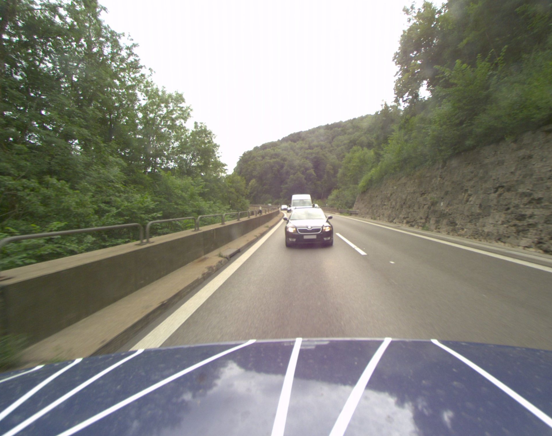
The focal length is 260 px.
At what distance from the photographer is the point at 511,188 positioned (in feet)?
27.3

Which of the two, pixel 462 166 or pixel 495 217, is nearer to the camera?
pixel 495 217

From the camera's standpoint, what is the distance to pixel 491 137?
1000 centimetres

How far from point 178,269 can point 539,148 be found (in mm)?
11237

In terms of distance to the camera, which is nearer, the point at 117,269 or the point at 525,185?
the point at 117,269

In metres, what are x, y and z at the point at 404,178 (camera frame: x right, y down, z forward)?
(9.69, -2.98, 18.78)

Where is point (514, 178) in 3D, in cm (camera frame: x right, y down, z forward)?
(822, -135, 826)

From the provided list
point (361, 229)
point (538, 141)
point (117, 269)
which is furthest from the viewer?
point (361, 229)

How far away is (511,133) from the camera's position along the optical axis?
8917 mm

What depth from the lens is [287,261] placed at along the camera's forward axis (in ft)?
25.8

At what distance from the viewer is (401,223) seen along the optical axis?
16.5 metres

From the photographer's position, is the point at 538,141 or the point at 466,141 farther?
the point at 466,141

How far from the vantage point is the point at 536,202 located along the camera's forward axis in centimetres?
721

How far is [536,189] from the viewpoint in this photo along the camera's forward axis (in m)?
7.30

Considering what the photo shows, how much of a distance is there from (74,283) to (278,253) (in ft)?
20.7

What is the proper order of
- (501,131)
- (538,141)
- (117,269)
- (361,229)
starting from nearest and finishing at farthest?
(117,269)
(538,141)
(501,131)
(361,229)

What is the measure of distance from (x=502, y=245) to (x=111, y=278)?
10526mm

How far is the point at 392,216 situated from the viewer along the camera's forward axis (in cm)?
1858

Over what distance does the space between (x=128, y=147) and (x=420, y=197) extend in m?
26.0

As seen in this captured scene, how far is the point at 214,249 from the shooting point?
8.61 m

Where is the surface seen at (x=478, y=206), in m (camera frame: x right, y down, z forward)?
(8.05, -0.46, 9.70)

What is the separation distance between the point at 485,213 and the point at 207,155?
3330cm

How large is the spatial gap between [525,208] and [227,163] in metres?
36.8
